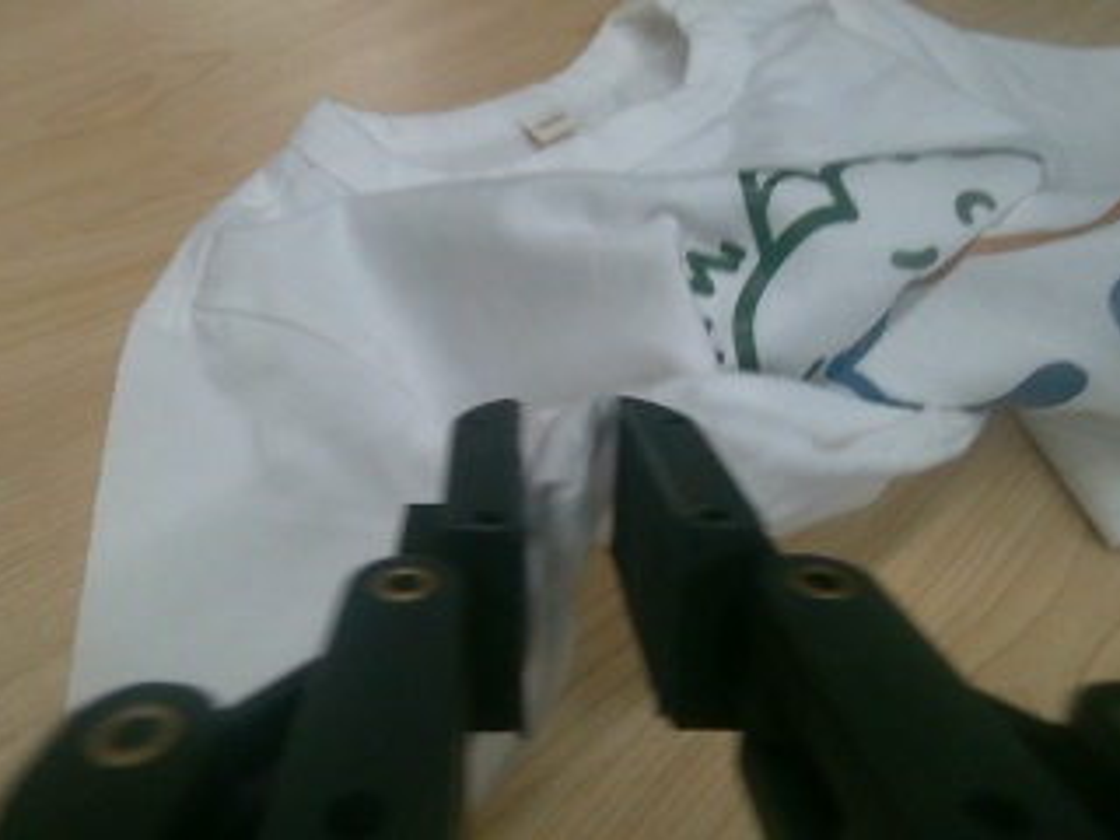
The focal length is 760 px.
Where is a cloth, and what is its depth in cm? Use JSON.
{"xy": [677, 232], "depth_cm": 17.2}
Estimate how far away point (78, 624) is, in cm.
15.1
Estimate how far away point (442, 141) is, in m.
0.223
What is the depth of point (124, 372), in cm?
18.1
